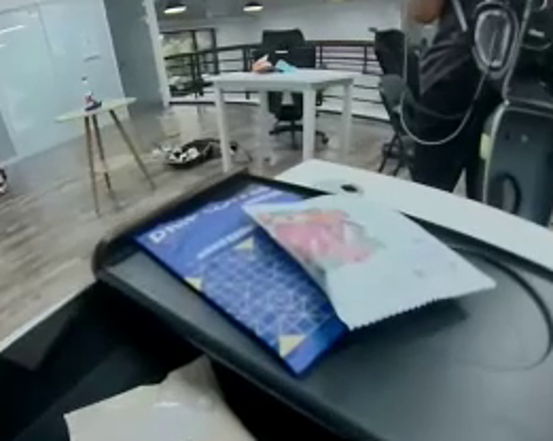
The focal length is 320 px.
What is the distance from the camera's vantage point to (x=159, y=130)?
4.014 metres

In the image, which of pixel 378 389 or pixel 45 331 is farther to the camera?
pixel 45 331

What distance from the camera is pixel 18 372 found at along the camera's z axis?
0.389ft

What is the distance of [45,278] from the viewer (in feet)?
4.818

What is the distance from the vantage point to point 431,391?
9.5 centimetres

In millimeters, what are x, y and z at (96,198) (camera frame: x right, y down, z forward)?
(-1370, -228, 2273)

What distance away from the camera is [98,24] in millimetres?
4516

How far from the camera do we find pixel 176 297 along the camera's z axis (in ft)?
0.438

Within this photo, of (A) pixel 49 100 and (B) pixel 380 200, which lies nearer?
(B) pixel 380 200

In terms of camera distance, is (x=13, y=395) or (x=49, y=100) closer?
(x=13, y=395)

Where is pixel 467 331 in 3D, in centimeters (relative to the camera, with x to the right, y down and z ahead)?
(8.0, 4.1, 12.0)

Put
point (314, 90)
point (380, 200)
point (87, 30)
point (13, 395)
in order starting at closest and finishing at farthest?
point (13, 395), point (380, 200), point (314, 90), point (87, 30)

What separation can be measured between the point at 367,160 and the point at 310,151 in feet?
3.354

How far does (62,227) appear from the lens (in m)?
1.963

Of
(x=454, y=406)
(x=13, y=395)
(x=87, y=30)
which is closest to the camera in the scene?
(x=454, y=406)

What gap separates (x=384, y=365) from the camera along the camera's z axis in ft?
0.344

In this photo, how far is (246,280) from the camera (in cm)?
13.6

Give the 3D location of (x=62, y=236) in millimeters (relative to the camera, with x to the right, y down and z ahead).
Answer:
(-1413, 43, 1860)

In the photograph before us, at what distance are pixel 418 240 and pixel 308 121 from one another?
76.54 inches

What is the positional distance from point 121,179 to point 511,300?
2.962m

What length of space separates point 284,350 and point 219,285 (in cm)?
4.4

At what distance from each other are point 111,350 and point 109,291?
47 mm

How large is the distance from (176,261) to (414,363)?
0.370 ft
